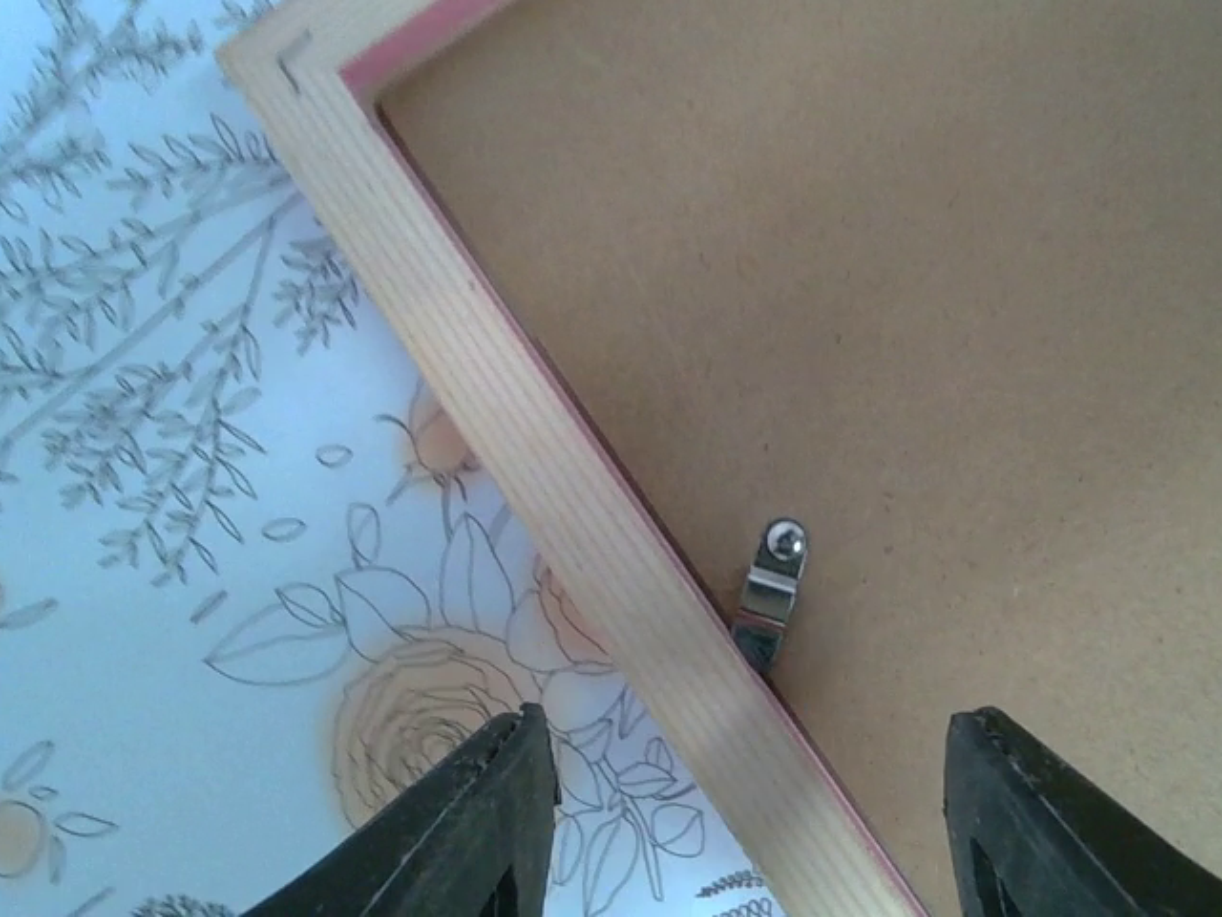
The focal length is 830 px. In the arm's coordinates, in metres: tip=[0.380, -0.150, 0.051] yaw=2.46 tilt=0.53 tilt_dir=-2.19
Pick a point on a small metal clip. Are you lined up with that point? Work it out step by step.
Small metal clip: pixel (779, 553)
Where the gripper would land: (753, 714)
Gap right in the image: about 0.004 m
Gap up in the image: about 0.022 m
Image right, in the arm's axes = (cos(yaw), sin(yaw)) = (cos(2.46), sin(2.46)) = (-0.777, 0.630)
Image up, in the arm's axes = (-sin(yaw), cos(yaw)) = (-0.630, -0.777)
Move = gap right * image right + gap up * image up = 0.004 * (-0.777, 0.630) + 0.022 * (-0.630, -0.777) = (-0.017, -0.015) m
New position = tip + move = (0.380, -0.150) + (-0.017, -0.015) = (0.363, -0.165) m
Length of the move = sqrt((-0.017)^2 + (-0.015)^2) = 0.023 m
Lined up (within 0.02 m)? 0.023 >= 0.02, so no
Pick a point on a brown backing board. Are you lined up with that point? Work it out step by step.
Brown backing board: pixel (1033, 287)
Where the gripper would land: (753, 714)
Gap right in the image: about 0.045 m
Gap up in the image: about 0.065 m
Image right, in the arm's axes = (cos(yaw), sin(yaw)) = (cos(2.46), sin(2.46)) = (-0.777, 0.630)
Image up, in the arm's axes = (-sin(yaw), cos(yaw)) = (-0.630, -0.777)
Move = gap right * image right + gap up * image up = 0.045 * (-0.777, 0.630) + 0.065 * (-0.630, -0.777) = (-0.076, -0.022) m
New position = tip + move = (0.380, -0.150) + (-0.076, -0.022) = (0.304, -0.172) m
Length of the move = sqrt((-0.076)^2 + (-0.022)^2) = 0.079 m
Lined up (within 0.02 m)? 0.079 >= 0.02, so no
